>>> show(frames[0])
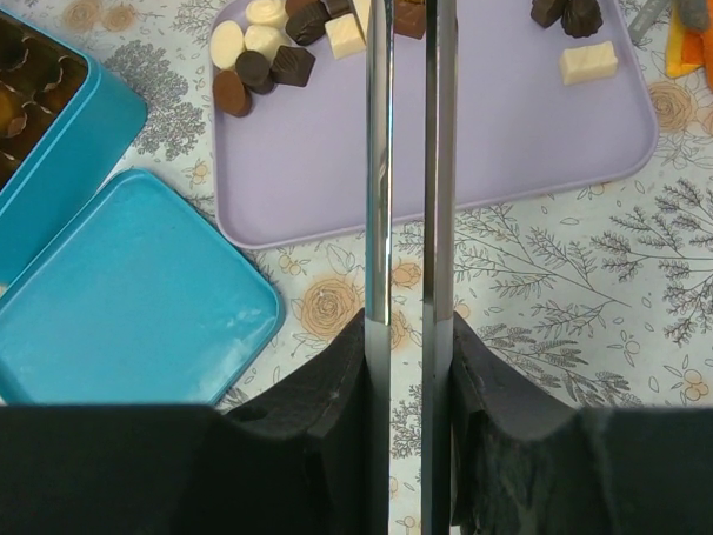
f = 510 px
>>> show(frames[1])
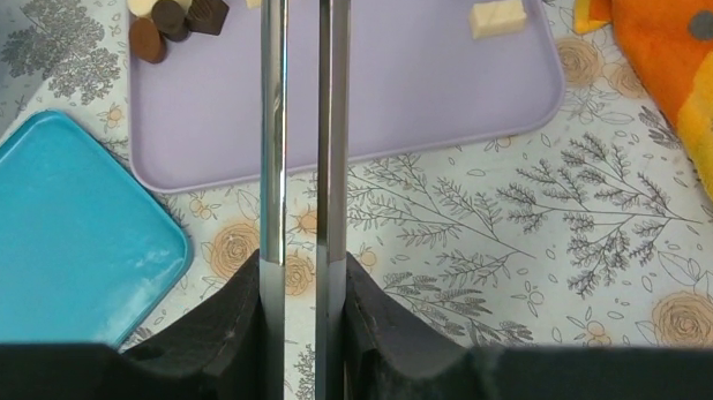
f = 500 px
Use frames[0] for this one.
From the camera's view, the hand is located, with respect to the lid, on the right.
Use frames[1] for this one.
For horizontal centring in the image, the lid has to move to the right.
